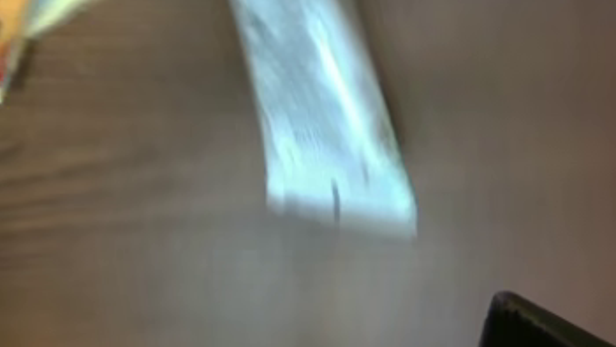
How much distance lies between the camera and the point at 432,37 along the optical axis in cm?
27.3

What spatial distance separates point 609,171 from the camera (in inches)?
11.70

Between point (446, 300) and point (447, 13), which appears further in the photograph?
point (446, 300)

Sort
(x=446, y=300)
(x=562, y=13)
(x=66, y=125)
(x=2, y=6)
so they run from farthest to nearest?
1. (x=446, y=300)
2. (x=66, y=125)
3. (x=562, y=13)
4. (x=2, y=6)

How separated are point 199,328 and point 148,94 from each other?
0.147m

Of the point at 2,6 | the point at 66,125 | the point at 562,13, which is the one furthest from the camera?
the point at 66,125

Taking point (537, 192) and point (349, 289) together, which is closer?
point (537, 192)

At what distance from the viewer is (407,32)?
27.2 centimetres

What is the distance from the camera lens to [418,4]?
0.267m

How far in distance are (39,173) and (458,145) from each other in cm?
22.6

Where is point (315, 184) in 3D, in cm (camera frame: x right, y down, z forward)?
(0.3, 0.5, 28.1)

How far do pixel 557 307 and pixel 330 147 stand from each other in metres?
0.156

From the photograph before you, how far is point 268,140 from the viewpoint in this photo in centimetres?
28.0

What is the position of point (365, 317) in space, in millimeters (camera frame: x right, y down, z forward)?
(29, 79, 338)

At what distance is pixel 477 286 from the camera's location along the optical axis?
0.326 metres

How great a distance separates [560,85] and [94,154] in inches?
9.22

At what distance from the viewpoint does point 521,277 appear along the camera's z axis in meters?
0.322

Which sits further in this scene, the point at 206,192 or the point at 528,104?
the point at 206,192

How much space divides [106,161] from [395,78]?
0.521ft

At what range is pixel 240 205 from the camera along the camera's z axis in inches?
12.29

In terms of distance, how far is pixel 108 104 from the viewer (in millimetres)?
291

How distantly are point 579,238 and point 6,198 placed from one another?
30.9cm

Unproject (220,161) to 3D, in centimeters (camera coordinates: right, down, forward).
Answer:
(-4.7, -0.7, 30.2)
